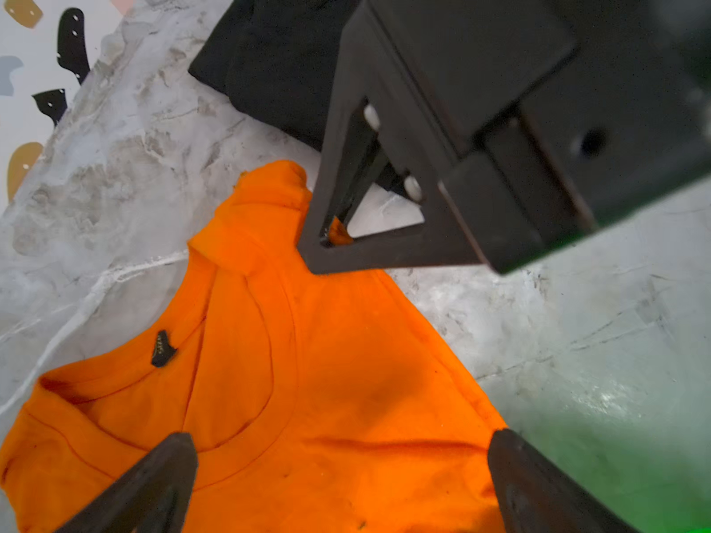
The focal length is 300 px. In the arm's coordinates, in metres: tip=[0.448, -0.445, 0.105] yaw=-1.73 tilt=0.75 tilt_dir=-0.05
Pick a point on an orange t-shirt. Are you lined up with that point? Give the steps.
Orange t-shirt: at (339, 419)
Going straight down, the gripper lands at: (358, 411)
Offset right in the image ≈ -0.011 m
Offset up in the image ≈ -0.004 m
Image right, in the arm's axes = (cos(yaw), sin(yaw)) = (cos(-1.73), sin(-1.73)) = (-0.159, -0.987)
Image up, in the arm's axes = (-sin(yaw), cos(yaw)) = (0.987, -0.159)
Move = offset right · image right + offset up · image up = -0.011 · (-0.159, -0.987) + (-0.004) · (0.987, -0.159) = (-0.002, 0.011) m
Goal = tip + move = (0.448, -0.445) + (-0.002, 0.011) = (0.446, -0.434) m
Distance to move = √((-0.002)² + 0.011²) = 0.011 m
Lined up (within 0.02 m)? 0.011 < 0.02, so yes
